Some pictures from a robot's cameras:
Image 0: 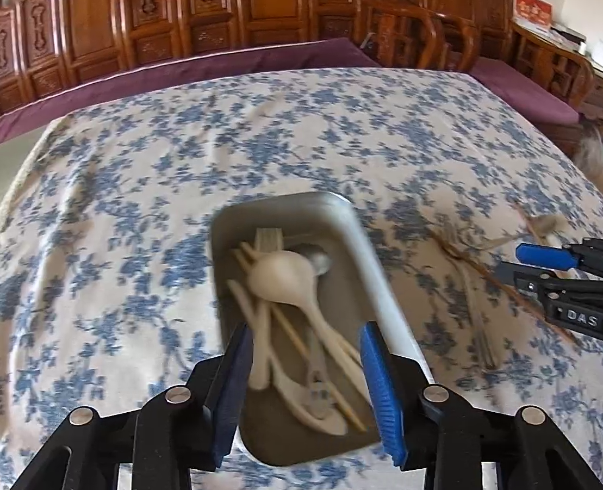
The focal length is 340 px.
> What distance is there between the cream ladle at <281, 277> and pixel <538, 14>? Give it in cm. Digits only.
193.9
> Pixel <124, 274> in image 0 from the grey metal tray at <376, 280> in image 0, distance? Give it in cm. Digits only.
23.8
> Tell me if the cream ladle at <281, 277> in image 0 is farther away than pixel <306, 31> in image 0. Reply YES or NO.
NO
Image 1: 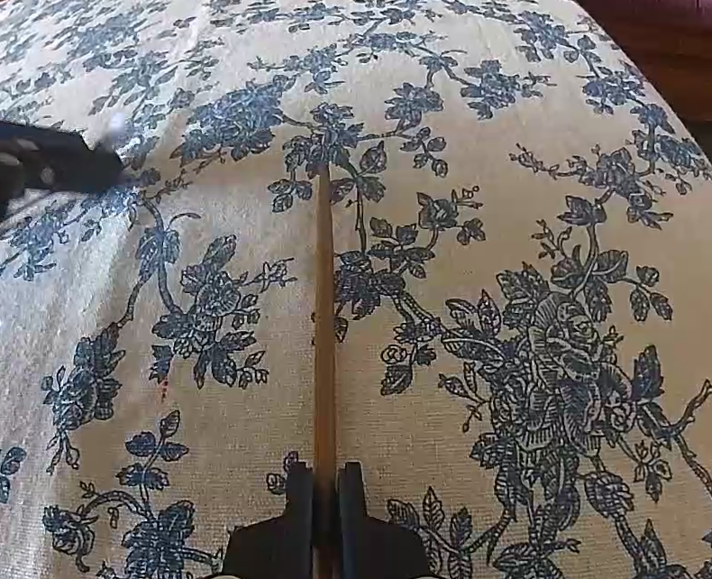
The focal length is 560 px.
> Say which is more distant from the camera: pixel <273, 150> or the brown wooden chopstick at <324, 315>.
pixel <273, 150>
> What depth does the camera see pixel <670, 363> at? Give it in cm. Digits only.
14.0
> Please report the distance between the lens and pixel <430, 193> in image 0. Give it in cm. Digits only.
38.2
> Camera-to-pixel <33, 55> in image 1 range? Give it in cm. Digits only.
36.0
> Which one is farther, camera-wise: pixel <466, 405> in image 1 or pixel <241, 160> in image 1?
pixel <241, 160> in image 1
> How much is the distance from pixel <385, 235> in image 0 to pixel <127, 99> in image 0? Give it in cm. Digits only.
56.6
